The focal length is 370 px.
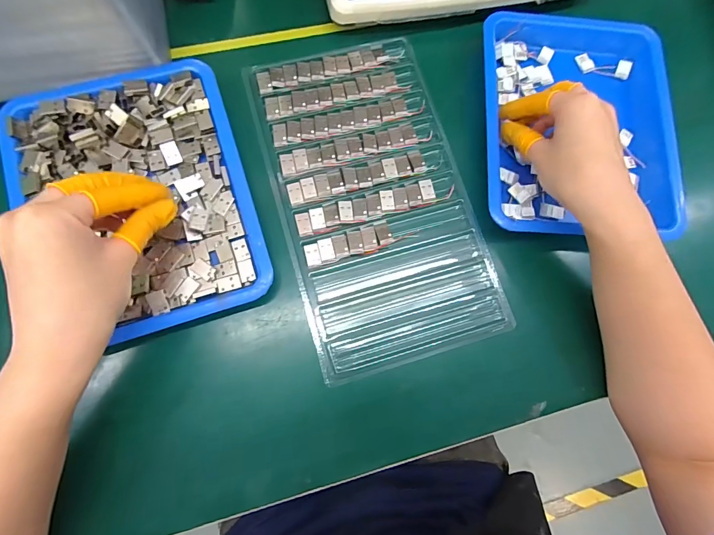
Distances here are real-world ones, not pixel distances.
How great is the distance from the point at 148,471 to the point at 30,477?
0.077m

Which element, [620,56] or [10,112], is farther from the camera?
[620,56]

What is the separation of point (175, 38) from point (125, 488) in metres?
0.380

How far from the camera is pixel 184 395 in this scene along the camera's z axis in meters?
0.301

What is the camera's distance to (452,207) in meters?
0.326

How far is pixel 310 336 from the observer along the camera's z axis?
0.988ft

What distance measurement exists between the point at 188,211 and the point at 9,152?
141 mm

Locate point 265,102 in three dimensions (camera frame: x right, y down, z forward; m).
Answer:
(-0.082, -0.147, 0.331)

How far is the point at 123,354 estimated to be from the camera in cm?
30.1

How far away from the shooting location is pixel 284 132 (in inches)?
12.84

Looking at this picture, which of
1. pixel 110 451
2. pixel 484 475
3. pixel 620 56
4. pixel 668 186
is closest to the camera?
pixel 110 451

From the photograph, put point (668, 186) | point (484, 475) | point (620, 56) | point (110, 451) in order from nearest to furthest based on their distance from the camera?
1. point (110, 451)
2. point (668, 186)
3. point (620, 56)
4. point (484, 475)

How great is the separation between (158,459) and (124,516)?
0.041 metres

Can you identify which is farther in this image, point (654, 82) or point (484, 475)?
point (484, 475)

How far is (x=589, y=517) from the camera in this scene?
99.9cm

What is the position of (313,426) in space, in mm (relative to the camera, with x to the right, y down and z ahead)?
(-34, 124, 288)

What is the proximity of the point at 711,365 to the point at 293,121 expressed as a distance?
0.376 metres

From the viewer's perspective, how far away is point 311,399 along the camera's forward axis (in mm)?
292

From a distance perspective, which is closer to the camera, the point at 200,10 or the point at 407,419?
the point at 407,419

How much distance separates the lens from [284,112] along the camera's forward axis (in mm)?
331

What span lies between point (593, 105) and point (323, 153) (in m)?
0.208

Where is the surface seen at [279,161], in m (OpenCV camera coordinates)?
(-0.067, -0.092, 0.321)

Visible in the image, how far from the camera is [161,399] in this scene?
30.0 cm
